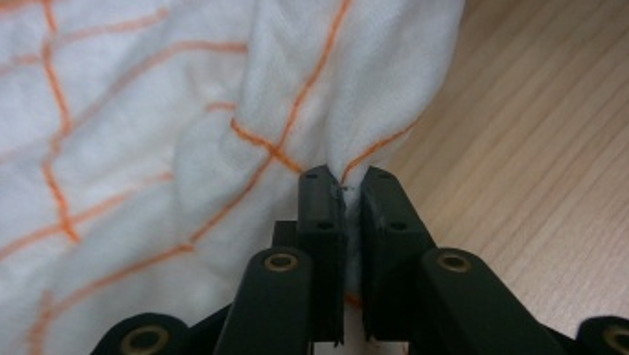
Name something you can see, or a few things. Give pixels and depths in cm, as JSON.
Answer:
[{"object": "cloth", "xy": [102, 149], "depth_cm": 14.3}]

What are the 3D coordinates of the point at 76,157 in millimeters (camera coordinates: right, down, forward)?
(-86, -7, 142)

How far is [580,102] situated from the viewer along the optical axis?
135mm

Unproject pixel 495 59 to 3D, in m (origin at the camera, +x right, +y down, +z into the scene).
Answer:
(0.065, -0.042, 0.145)

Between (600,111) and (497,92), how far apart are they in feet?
0.107

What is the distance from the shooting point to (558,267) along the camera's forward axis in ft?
0.372

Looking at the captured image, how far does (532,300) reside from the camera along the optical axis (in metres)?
0.110

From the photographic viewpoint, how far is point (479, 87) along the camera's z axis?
140 millimetres

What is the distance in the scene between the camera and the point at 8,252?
0.424 feet

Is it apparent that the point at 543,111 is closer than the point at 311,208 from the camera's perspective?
No

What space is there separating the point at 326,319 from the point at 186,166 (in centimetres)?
6.1

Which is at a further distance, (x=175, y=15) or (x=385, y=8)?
(x=175, y=15)

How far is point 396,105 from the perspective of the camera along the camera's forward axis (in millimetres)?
97

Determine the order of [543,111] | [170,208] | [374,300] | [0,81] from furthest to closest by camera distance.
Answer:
[0,81] → [543,111] → [170,208] → [374,300]

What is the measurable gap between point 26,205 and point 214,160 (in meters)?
0.079

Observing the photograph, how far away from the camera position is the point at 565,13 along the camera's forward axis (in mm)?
151

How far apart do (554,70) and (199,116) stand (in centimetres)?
12.5

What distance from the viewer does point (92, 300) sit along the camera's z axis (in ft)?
0.361
